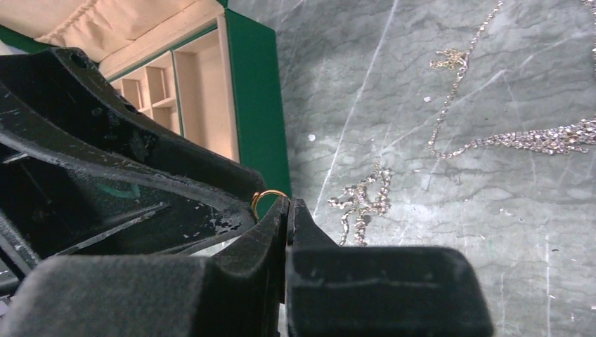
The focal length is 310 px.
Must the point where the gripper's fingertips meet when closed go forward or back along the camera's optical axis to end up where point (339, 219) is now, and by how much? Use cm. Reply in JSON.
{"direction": "forward", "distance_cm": 10.6}

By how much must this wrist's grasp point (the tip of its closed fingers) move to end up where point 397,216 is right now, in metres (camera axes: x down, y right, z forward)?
(0.018, 0.076, 0.078)

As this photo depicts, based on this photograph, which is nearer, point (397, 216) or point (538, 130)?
point (538, 130)

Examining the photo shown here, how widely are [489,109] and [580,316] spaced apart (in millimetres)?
129

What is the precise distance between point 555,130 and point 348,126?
13.1cm

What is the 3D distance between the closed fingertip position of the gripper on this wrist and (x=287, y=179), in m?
0.13

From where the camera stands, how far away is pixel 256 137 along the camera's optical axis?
25.1 cm

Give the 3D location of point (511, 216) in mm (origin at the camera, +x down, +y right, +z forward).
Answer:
(31, 128, 187)

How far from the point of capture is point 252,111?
250 millimetres

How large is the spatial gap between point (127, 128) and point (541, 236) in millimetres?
236

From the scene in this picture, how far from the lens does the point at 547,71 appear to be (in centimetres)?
17.2

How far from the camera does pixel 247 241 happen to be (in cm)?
8.9

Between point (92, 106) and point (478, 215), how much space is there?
0.23 meters

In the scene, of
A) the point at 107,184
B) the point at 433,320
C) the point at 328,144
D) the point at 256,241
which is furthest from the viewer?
the point at 328,144

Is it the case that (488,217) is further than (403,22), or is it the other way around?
(403,22)

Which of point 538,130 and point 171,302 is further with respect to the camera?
point 538,130

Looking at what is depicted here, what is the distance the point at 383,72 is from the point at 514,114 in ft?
0.29

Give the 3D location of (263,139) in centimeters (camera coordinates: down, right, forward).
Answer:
(-2.3, -3.4, 25.8)

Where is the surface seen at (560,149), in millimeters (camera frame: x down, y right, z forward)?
(-10, 146, 171)

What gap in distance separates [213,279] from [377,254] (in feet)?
0.07

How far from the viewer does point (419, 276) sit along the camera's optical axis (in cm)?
3.2

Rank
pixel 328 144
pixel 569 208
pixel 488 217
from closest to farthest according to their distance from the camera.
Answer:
pixel 569 208, pixel 488 217, pixel 328 144

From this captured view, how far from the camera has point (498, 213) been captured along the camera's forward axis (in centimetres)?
19.1

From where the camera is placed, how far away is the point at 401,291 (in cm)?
3.1

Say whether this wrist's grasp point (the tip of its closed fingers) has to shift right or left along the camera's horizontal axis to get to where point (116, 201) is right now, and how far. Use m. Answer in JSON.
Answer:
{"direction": "left", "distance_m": 0.073}

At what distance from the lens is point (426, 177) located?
214 mm

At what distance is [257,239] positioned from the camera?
0.300 feet
